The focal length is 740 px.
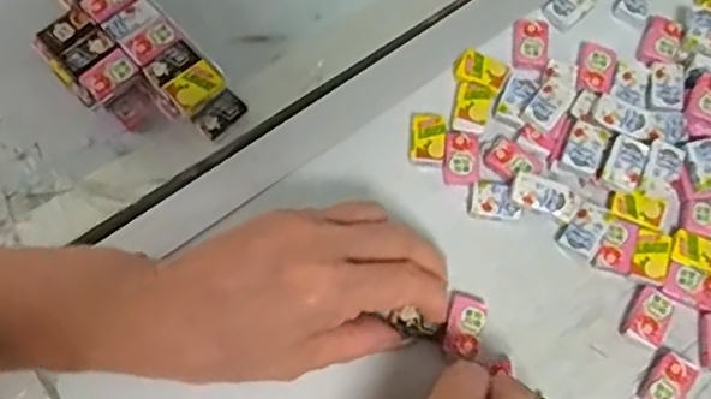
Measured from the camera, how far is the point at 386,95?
15.08 inches

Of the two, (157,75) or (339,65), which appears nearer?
(157,75)

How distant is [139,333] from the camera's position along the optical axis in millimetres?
276

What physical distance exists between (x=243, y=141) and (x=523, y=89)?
145mm

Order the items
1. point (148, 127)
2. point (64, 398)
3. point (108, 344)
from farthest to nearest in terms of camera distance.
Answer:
1. point (148, 127)
2. point (64, 398)
3. point (108, 344)

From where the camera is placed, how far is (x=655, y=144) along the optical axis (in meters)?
0.360

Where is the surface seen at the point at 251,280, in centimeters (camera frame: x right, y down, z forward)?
(-4.0, 3.1, 28.4)

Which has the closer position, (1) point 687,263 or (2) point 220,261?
(2) point 220,261

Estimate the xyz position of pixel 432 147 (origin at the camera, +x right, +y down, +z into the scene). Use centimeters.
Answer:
(3.9, -2.6, 36.6)

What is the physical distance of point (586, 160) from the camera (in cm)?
35.6

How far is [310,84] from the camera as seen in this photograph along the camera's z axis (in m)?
0.387

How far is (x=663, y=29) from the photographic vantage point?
0.390 meters

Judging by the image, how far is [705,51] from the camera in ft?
1.238

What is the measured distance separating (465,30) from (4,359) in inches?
10.70

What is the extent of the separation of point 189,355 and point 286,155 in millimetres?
130

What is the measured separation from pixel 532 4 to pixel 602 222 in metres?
0.130

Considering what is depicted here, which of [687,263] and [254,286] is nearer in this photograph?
[254,286]

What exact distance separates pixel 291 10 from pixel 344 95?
0.194 feet

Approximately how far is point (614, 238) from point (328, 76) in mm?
165

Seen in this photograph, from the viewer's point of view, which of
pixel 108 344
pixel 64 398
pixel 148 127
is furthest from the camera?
pixel 148 127

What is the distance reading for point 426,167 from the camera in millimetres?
368

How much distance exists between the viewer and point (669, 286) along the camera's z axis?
0.348m

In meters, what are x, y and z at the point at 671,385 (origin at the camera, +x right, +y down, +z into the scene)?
(0.143, 0.084, 0.333)
